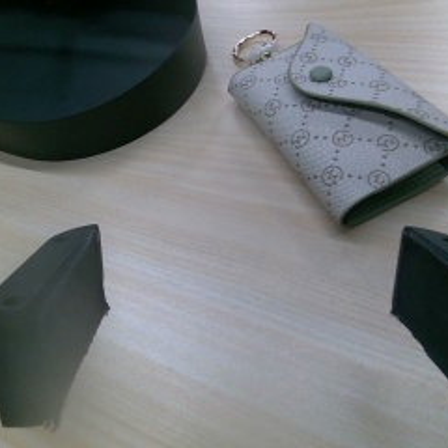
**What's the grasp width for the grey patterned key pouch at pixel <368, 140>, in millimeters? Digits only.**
59

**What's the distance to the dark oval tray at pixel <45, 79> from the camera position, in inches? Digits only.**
10.8

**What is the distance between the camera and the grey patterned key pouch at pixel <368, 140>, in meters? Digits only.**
0.167

